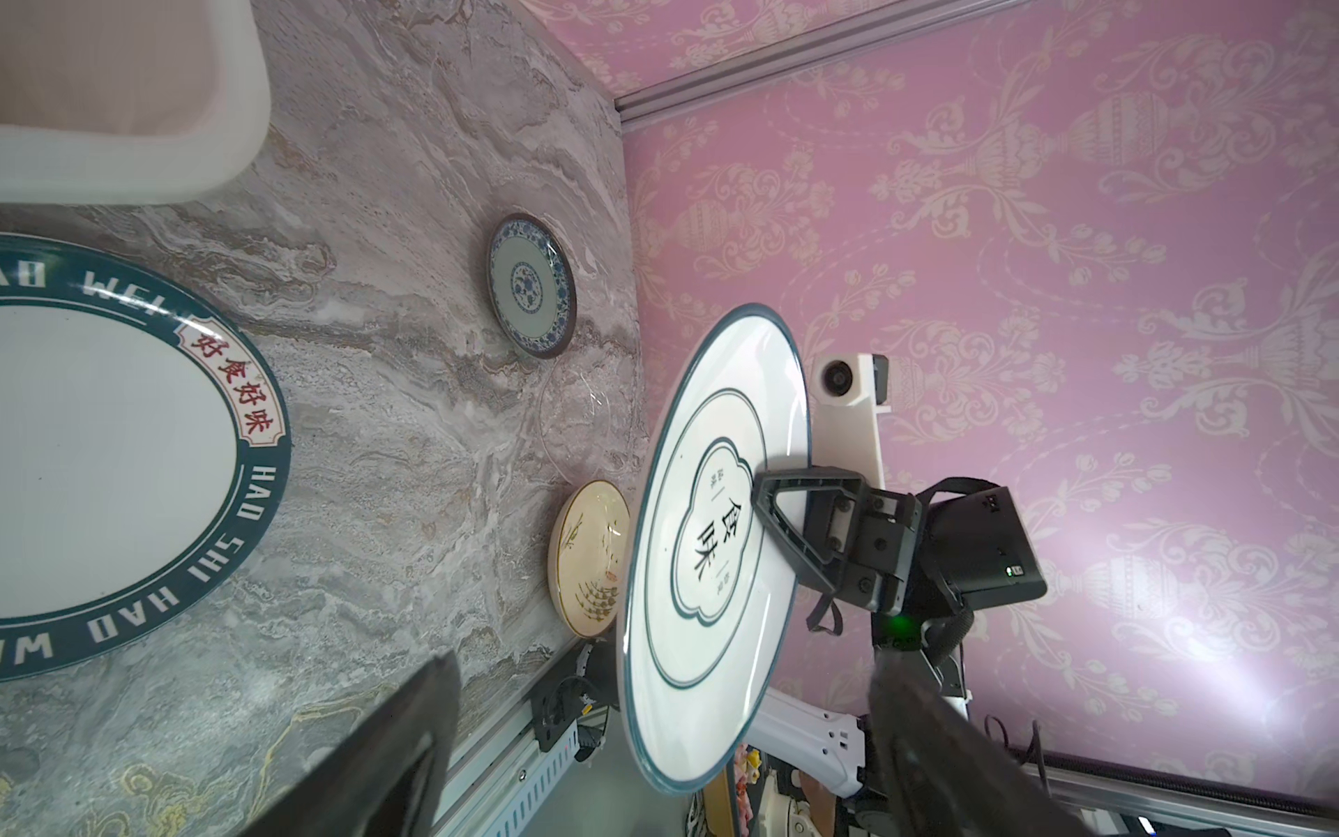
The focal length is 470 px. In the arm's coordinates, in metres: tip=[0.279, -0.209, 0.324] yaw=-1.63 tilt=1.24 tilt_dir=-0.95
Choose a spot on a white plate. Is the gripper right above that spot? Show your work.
White plate: pixel (708, 600)
Where the gripper would land: (37, 581)
Offset right in the image ≈ 0.112 m
Offset up in the image ≈ -0.007 m
Image right, in the arm's axes = (cos(yaw), sin(yaw)) = (cos(-1.63), sin(-1.63)) = (-0.059, -0.998)
Image up, in the arm's axes = (-sin(yaw), cos(yaw)) = (0.998, -0.059)
Move = offset right * image right + offset up * image up = 0.112 * (-0.059, -0.998) + (-0.007) * (0.998, -0.059) = (-0.014, -0.111) m
Goal = tip + move = (0.279, -0.209) + (-0.014, -0.111) = (0.265, -0.320) m
Length of the move = sqrt((-0.014)^2 + (-0.111)^2) = 0.112 m
Lined up (within 0.02 m)? 0.112 >= 0.02, so no
